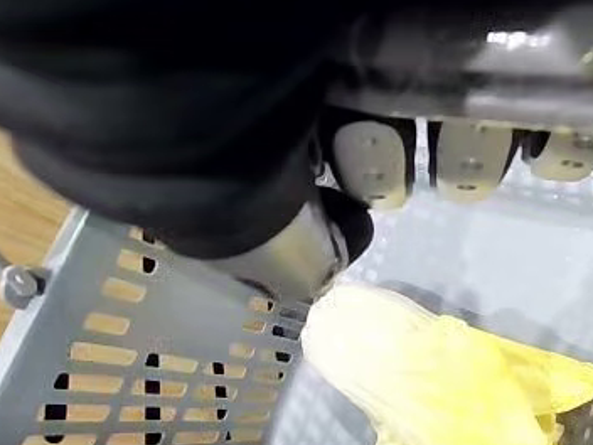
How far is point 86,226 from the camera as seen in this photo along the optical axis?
0.816 feet

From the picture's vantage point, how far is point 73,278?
0.819 feet

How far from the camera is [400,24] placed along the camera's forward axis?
0.060 meters

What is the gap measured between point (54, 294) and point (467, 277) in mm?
240

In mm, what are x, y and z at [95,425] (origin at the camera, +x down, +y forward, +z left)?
(102, 274, 99)

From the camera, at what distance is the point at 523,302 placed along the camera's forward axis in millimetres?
313

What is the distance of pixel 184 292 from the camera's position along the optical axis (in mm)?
293

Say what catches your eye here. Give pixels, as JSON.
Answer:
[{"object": "yellow vegetable", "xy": [440, 410]}]

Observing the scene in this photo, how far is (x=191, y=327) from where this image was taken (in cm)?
30.3

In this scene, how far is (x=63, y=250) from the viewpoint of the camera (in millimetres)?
247

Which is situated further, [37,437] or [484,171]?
[37,437]

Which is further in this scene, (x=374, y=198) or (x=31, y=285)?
(x=31, y=285)

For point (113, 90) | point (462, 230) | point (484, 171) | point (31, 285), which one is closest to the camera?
point (113, 90)

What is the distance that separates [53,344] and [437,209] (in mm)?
246

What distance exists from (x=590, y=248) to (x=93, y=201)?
0.313 metres

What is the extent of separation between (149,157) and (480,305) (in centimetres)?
30.5

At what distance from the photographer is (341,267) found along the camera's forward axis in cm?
10.9

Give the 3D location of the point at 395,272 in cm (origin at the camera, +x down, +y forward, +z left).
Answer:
(3.6, 36.3, -7.2)
